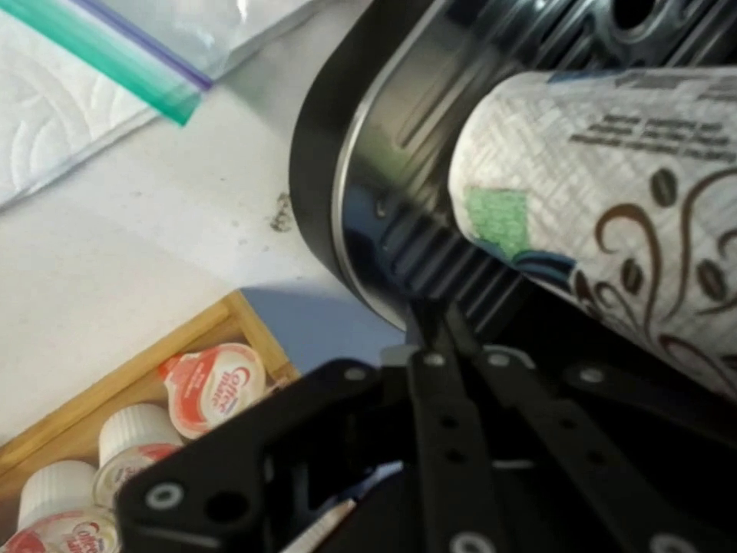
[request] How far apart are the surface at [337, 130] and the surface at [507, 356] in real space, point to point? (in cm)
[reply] 8.4 cm
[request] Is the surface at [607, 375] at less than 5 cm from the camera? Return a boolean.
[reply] false
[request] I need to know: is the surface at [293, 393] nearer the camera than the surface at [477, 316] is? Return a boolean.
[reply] true
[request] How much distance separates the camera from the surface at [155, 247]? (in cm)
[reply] 18.8 cm
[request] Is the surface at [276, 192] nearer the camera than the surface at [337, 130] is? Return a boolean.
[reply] false
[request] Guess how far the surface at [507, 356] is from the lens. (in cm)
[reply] 13.2 cm
